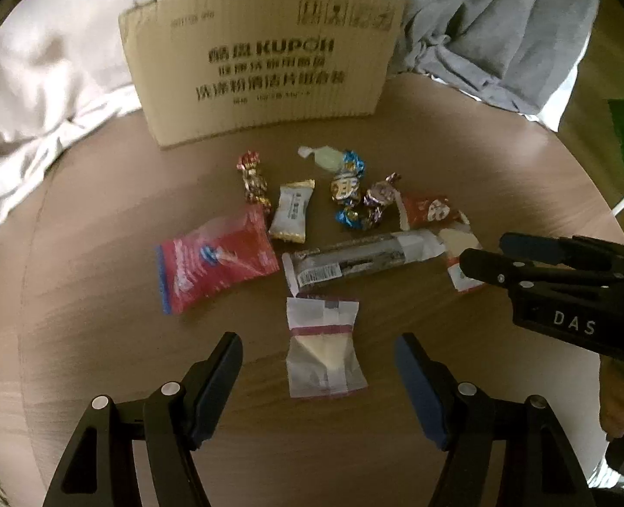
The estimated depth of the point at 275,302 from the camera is 0.16 m.
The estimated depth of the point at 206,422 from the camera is 0.07 m.
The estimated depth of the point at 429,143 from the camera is 0.25 m.
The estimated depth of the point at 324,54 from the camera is 0.18 m.
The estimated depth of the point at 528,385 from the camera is 0.13 m.
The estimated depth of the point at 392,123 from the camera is 0.26 m.
